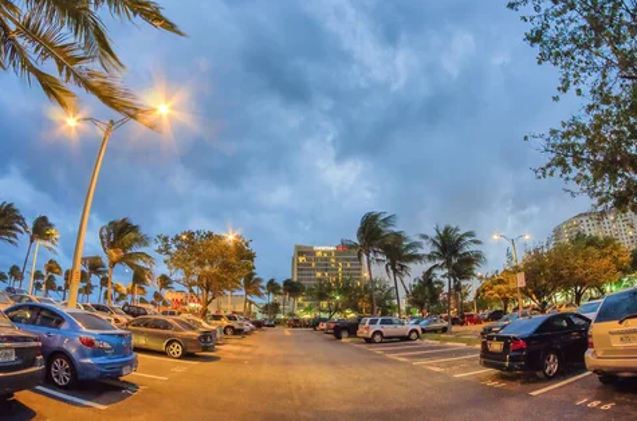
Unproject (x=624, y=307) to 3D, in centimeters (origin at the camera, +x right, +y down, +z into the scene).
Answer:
(575, 186, 724)

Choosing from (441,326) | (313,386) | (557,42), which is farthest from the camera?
(441,326)

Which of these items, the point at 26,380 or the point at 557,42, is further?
the point at 557,42

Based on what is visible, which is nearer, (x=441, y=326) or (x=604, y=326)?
(x=604, y=326)

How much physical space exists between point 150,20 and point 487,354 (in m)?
10.4

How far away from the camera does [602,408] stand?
20.1 feet

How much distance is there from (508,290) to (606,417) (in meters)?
31.5

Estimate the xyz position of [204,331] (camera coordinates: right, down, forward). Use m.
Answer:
(-4.27, 4.55, 13.63)

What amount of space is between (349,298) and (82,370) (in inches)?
2634

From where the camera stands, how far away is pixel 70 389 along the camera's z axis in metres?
6.85

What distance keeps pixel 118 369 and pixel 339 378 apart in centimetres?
555

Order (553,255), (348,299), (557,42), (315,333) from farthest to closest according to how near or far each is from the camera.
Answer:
1. (348,299)
2. (315,333)
3. (553,255)
4. (557,42)

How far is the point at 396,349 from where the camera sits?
1893 centimetres

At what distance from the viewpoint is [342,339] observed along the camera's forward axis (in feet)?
95.1

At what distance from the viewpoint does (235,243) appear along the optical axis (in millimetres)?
34009

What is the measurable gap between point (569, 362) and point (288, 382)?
7.33 metres

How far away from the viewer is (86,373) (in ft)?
22.5

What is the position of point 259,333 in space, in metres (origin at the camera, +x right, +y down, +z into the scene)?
(-6.39, 13.22, 39.39)

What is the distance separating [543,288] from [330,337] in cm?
1723

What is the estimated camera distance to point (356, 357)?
15377mm

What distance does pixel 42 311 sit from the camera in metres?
7.80

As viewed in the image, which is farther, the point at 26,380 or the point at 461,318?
the point at 461,318

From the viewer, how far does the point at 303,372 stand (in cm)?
1122
